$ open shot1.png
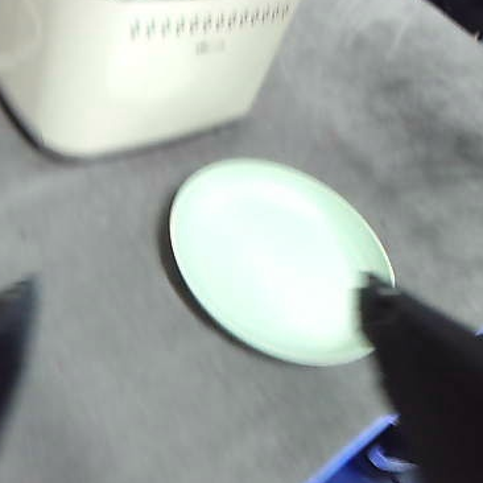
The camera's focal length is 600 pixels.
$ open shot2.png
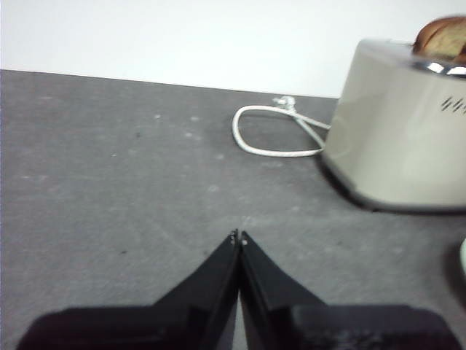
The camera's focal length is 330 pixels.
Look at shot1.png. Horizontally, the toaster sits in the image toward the left.
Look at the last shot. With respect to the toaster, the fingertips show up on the left side of the frame.
